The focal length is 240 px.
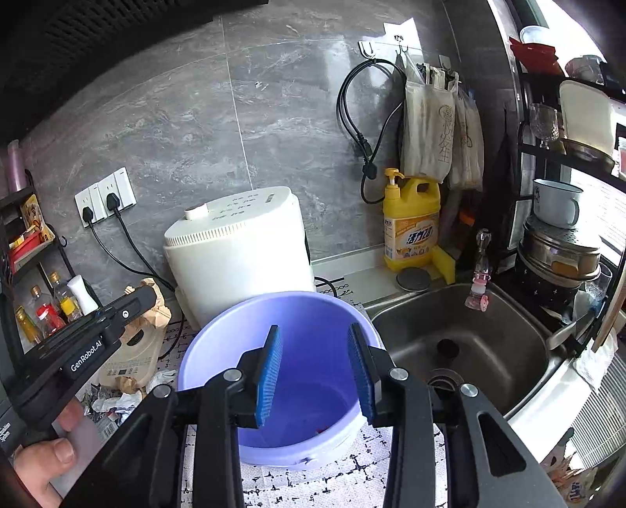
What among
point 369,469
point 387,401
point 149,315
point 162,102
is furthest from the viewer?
point 162,102

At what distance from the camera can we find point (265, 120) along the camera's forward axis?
39.9 centimetres

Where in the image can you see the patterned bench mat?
(344,485)

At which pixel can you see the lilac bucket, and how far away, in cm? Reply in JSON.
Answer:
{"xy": [282, 390], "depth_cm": 32.1}

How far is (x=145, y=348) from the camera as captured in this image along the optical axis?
41.0 centimetres

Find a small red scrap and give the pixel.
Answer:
(321, 431)

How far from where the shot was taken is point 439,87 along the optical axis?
347 mm

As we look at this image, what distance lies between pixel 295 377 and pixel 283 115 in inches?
18.47

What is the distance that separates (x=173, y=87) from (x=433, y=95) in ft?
1.74

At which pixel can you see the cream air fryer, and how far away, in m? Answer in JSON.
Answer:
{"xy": [238, 254], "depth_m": 0.268}

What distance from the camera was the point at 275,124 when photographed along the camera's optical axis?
0.41 m

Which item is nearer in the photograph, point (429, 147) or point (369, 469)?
point (369, 469)

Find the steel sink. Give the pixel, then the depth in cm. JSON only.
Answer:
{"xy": [469, 340], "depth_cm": 48.3}

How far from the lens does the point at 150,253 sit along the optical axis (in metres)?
0.46

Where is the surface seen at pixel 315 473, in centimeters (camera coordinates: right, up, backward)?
(0.4, -25.8, -22.0)

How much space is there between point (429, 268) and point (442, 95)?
1.334ft

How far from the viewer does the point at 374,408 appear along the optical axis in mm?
67

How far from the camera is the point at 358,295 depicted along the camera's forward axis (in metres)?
0.52

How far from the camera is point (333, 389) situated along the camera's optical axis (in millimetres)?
318

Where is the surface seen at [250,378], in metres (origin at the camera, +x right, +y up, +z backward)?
(-0.023, -0.041, -0.080)

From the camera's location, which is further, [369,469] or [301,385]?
[301,385]

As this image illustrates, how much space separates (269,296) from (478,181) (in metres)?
0.54
